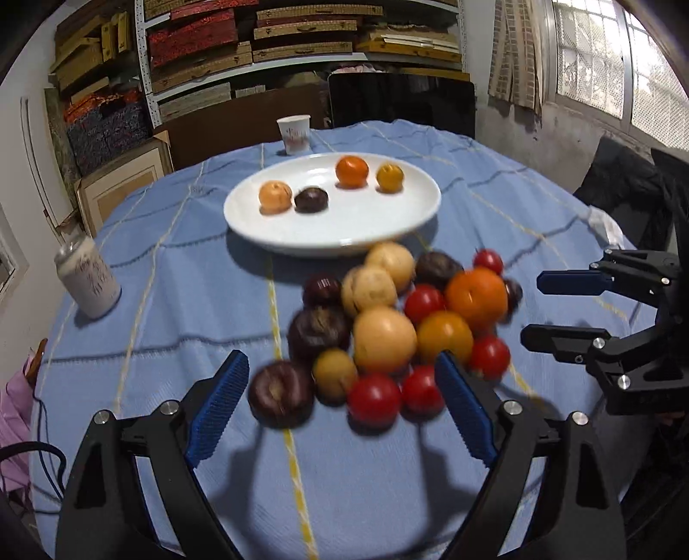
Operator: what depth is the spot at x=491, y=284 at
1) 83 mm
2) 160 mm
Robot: 2)
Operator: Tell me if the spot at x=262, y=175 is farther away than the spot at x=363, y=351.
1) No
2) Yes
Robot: 2)
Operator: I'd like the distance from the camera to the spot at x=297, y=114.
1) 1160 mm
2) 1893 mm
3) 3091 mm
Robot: 1)
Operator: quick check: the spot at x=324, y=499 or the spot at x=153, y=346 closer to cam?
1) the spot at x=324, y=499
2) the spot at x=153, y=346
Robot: 1)
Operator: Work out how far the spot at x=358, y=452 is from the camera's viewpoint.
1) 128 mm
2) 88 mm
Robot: 1)
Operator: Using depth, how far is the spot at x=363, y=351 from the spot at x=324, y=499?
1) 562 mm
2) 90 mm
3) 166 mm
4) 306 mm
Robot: 2)
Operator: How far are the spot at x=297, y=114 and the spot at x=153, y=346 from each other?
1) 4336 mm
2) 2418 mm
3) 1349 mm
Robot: 3)
